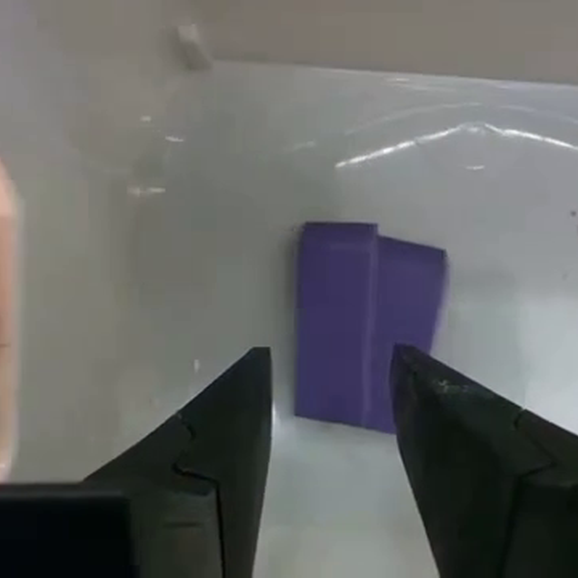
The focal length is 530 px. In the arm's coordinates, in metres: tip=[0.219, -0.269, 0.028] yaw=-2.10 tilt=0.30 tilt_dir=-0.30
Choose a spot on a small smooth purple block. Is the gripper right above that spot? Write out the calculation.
Small smooth purple block: pixel (337, 251)
Going straight down, the gripper lands at: (340, 358)
Offset right in the image ≈ -0.001 m
Offset up in the image ≈ 0.026 m
Image right, in the arm's axes = (cos(yaw), sin(yaw)) = (cos(-2.10), sin(-2.10)) = (-0.505, -0.863)
Image up, in the arm's axes = (-sin(yaw), cos(yaw)) = (0.863, -0.505)
Move = offset right × image right + offset up × image up = -0.001 × (-0.505, -0.863) + 0.026 × (0.863, -0.505) = (0.023, -0.012) m
Goal = tip + move = (0.219, -0.269) + (0.023, -0.012) = (0.242, -0.281) m
Length of the move = √(0.023² + (-0.012)²) = 0.026 m
Lined up (within 0.02 m)? 0.026 ≥ 0.02, so no
